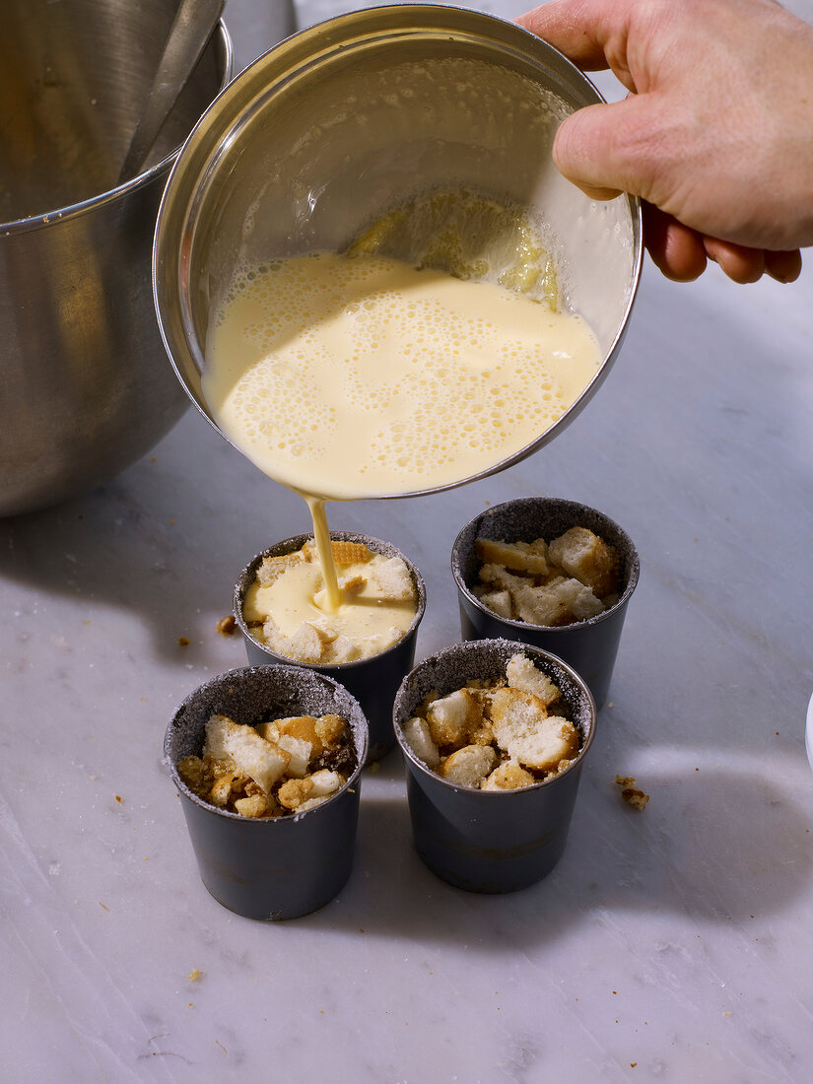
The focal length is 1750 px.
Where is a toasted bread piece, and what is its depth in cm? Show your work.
Location: (556, 603)
Edge pixels: (515, 604), (600, 602)
Span in the image = sqrt((600 - 515)^2 + (604 - 602)^2) = 85 px
True span: about 3.2 cm
Distance = focal length * true span / span in the image = 1750 * 3.2 / 85 = 65.9 cm
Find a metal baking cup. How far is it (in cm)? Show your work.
Location: (277, 843)
Edge pixels: (257, 667), (281, 918)
Span in the image = sqrt((281 - 257)^2 + (918 - 667)^2) = 252 px
True span: about 8.6 cm
Distance = focal length * true span / span in the image = 1750 * 8.6 / 252 = 59.7 cm
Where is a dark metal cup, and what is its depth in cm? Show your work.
Location: (490, 815)
Edge pixels: (486, 640), (492, 891)
Span in the image = sqrt((492 - 486)^2 + (891 - 640)^2) = 251 px
True span: about 8.7 cm
Distance = focal length * true span / span in the image = 1750 * 8.7 / 251 = 60.7 cm
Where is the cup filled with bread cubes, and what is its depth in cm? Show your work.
Location: (494, 761)
Edge pixels: (487, 891), (498, 640)
Span in the image = sqrt((498 - 487)^2 + (891 - 640)^2) = 251 px
True span: about 8.7 cm
Distance = focal length * true span / span in the image = 1750 * 8.7 / 251 = 60.7 cm
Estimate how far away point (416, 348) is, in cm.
59.9
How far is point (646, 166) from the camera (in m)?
0.54
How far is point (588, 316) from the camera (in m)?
0.59
